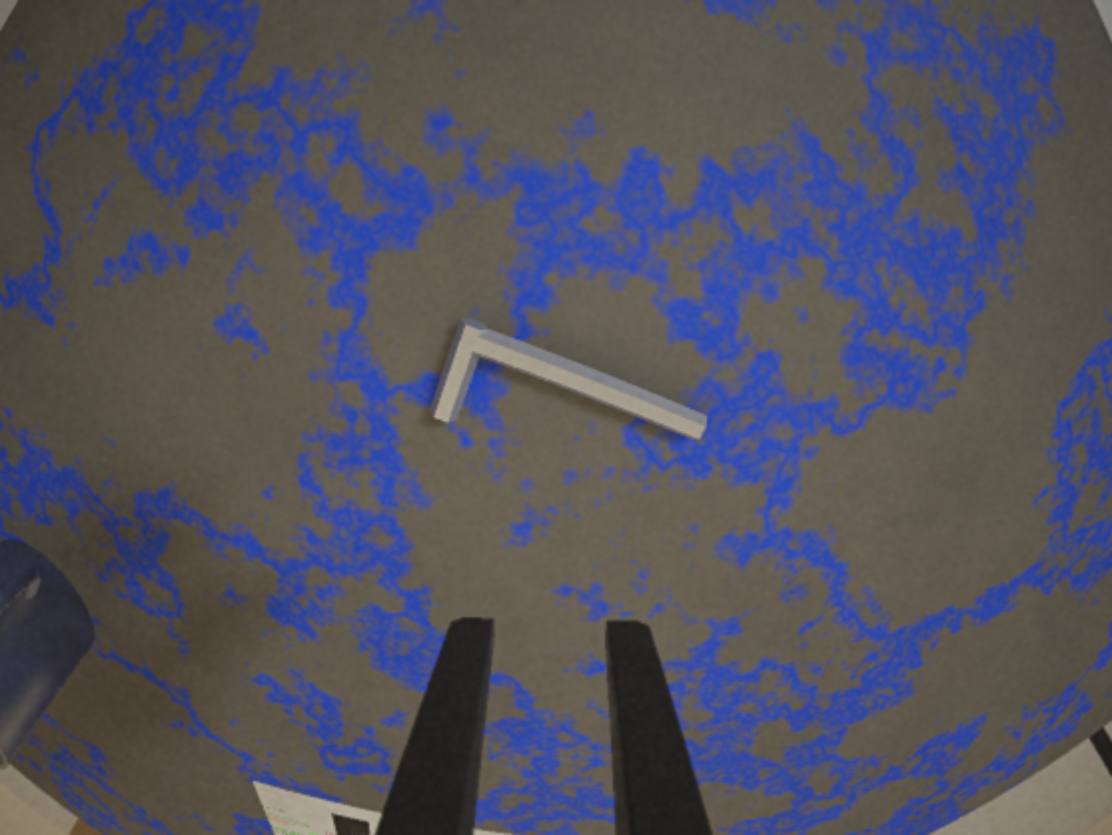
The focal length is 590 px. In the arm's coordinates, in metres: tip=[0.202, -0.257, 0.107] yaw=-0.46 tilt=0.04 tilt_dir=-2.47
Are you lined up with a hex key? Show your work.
Hex key: pixel (556, 370)
Going straight down, the gripper lands at: (561, 369)
Error right in the image ≈ -0.001 m
Error up in the image ≈ 0.000 m
Image right, in the arm's axes = (cos(yaw), sin(yaw)) = (cos(-0.46), sin(-0.46)) = (0.896, -0.444)
Image up, in the arm's axes = (-sin(yaw), cos(yaw)) = (0.444, 0.896)
Move = error right × image right + error up × image up = -0.001 × (0.896, -0.444) + 0.000 × (0.444, 0.896) = (-0.001, 0.000) m
New position = tip + move = (0.202, -0.257) + (-0.001, 0.000) = (0.201, -0.257) m
Length of the move = √((-0.001)² + 0.000²) = 0.001 m
Lined up (within 0.02 m)? 0.001 < 0.02, so yes
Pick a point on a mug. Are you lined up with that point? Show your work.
Mug: pixel (6, 654)
Going straight down, the gripper lands at: (561, 369)
Error right in the image ≈ -0.279 m
Error up in the image ≈ -0.122 m
Image right, in the arm's axes = (cos(yaw), sin(yaw)) = (cos(-0.46), sin(-0.46)) = (0.896, -0.444)
Image up, in the arm's axes = (-sin(yaw), cos(yaw)) = (0.444, 0.896)
Move = error right × image right + error up × image up = -0.279 × (0.896, -0.444) + (-0.122) × (0.444, 0.896) = (-0.304, 0.015) m
New position = tip + move = (0.202, -0.257) + (-0.304, 0.015) = (-0.102, -0.242) m
Length of the move = √((-0.304)² + 0.015²) = 0.304 m
Lined up (within 0.02 m)? 0.304 ≥ 0.02, so no
